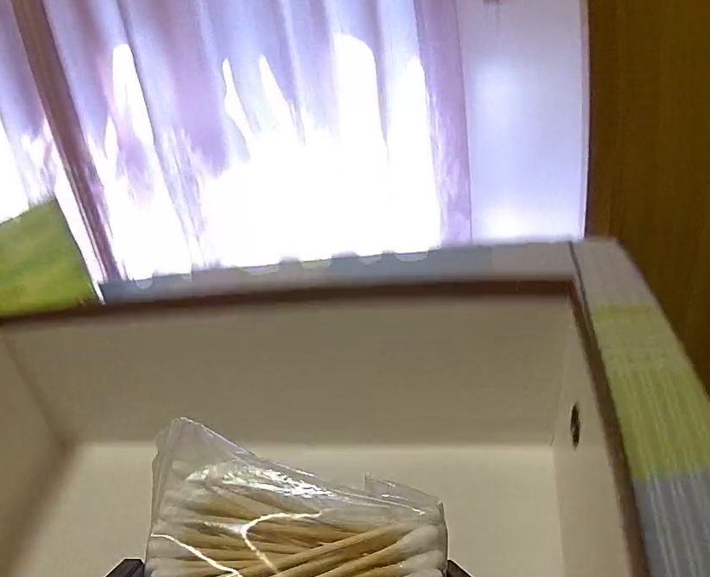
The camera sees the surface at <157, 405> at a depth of 37 centimeters.
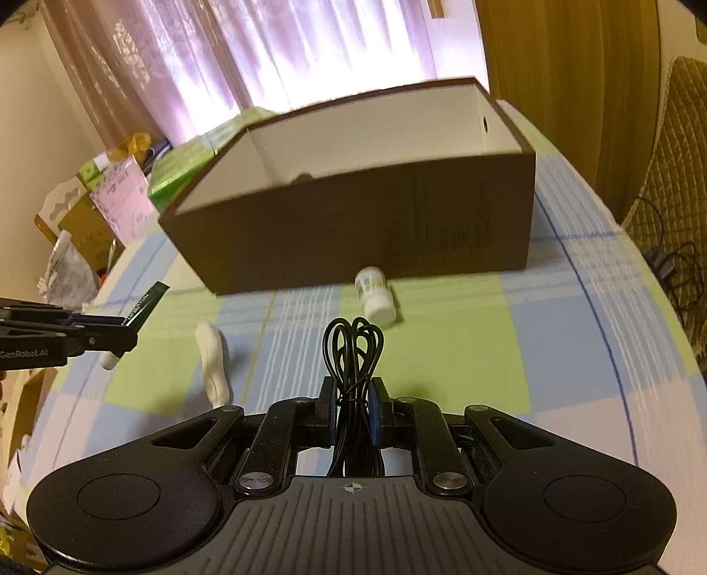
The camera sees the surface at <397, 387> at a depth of 23 centimeters.
